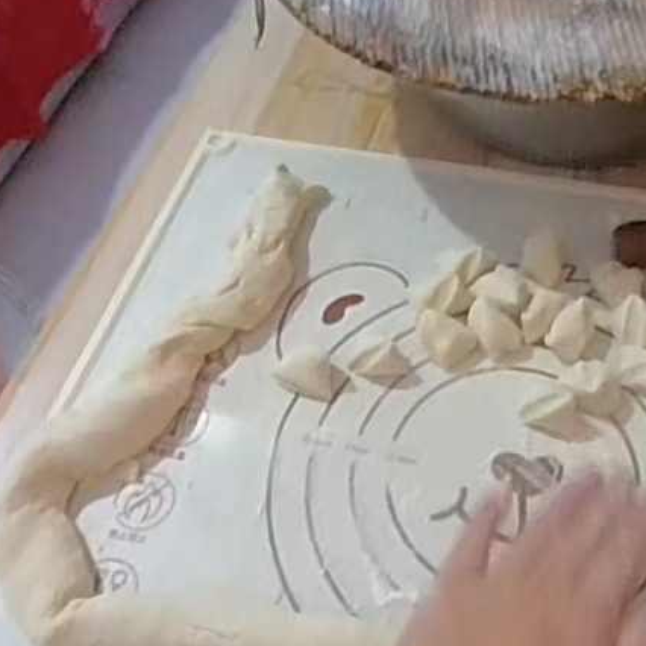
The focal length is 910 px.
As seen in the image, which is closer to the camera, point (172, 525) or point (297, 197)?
point (172, 525)

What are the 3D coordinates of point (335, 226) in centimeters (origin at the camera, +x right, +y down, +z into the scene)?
(0.9, -5.8, 54.8)

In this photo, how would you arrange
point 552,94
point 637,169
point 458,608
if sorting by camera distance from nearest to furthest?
point 458,608, point 552,94, point 637,169

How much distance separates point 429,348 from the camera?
1.564ft

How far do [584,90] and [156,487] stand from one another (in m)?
0.282

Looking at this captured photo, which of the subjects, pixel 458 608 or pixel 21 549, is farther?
pixel 21 549

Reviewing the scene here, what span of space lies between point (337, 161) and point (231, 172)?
68 mm

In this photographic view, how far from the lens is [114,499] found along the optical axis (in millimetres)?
463

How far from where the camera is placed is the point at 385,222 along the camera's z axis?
0.547m

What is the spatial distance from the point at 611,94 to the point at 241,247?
0.220 metres

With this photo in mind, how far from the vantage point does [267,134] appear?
0.608 m

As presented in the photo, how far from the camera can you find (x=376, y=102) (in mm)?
615

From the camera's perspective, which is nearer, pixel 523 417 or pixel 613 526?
pixel 613 526

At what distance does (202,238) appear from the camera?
55.5cm

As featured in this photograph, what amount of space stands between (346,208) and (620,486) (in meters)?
0.243

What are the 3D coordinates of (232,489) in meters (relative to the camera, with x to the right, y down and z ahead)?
(-0.043, 0.081, 0.460)

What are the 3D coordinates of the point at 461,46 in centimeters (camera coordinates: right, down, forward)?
(6.9, -13.7, 43.8)

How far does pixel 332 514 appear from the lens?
441 millimetres

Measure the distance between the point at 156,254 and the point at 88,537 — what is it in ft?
0.577

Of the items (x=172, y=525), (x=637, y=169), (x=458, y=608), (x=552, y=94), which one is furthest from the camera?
(x=637, y=169)

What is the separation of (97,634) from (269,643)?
74mm

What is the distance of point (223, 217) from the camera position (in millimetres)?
562

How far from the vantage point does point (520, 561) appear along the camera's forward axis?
1.196 ft
